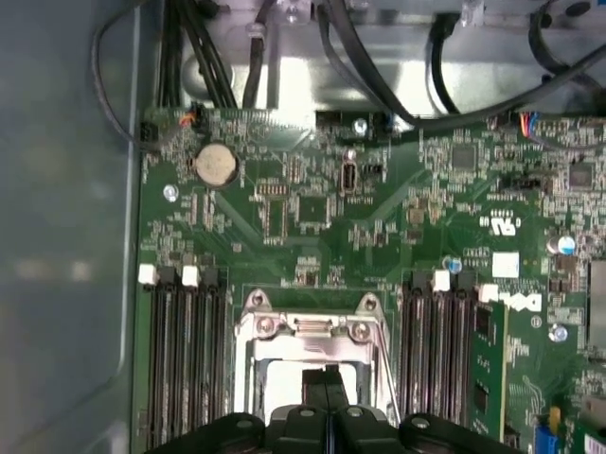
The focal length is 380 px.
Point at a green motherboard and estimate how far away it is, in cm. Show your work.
Pixel: (470, 229)
Endpoints: (139, 280), (594, 282)
Apparent size = √((594 − 139)² + (282 − 280)²) = 455 px
True size ≈ 21.8 cm
Distance = focal length × true size ÷ apparent size = 380 × 21.8 ÷ 455 = 18.2 cm
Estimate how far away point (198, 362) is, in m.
0.19
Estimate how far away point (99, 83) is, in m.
0.15
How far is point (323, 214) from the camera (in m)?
0.19
